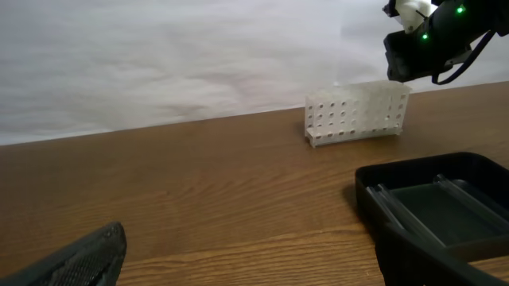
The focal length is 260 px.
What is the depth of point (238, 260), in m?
0.283
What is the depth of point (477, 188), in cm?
34.5
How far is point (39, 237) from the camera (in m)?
0.335
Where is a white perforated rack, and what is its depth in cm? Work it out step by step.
Pixel: (354, 111)
Edge pixels: (305, 119), (406, 104)
Apparent size = sqrt((406 - 305)^2 + (119 - 104)^2) = 102 px
Physical size: about 18.7 cm
Distance from the camera = focal length * physical size / apparent size = 260 * 18.7 / 102 = 47.7 cm
